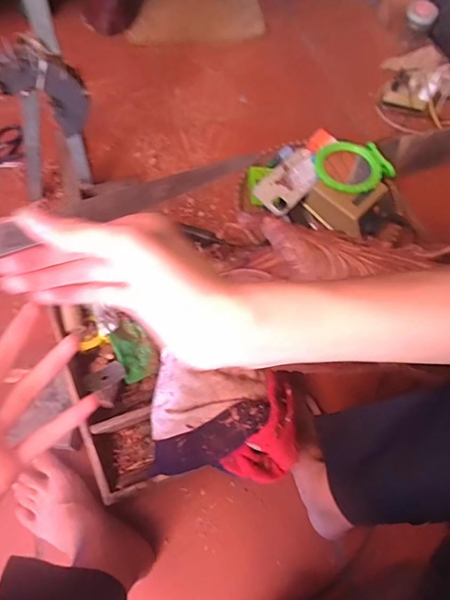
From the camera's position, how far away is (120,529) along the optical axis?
540mm

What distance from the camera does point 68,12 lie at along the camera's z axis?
1033 millimetres

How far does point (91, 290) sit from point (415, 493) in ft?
1.10

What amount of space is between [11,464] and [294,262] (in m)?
0.33

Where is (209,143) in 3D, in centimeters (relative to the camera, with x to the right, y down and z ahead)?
(-3.4, -35.2, 93.0)

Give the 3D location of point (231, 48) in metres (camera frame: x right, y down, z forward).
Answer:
(0.017, -0.626, 1.029)

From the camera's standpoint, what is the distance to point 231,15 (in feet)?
3.47

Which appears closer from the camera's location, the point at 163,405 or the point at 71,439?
the point at 163,405

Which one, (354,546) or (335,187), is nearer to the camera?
(354,546)

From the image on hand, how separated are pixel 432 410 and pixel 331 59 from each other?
0.99 m

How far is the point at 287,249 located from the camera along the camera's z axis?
47.6 cm

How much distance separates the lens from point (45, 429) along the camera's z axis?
0.947 ft

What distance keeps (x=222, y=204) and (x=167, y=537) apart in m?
0.60

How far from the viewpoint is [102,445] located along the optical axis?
1.992 feet

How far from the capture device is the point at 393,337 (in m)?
0.24

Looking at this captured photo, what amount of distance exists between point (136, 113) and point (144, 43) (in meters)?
0.23

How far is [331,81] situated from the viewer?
1.00 m

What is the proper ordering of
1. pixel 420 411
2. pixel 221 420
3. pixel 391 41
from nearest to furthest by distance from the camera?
pixel 420 411, pixel 221 420, pixel 391 41

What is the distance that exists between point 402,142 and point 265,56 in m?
0.45

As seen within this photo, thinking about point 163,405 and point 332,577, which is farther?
point 332,577

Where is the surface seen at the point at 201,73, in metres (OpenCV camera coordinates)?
(-0.057, -0.554, 1.009)

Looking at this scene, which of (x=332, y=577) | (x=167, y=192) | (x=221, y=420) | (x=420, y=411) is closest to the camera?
(x=167, y=192)

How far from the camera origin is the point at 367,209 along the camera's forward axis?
76.9 centimetres
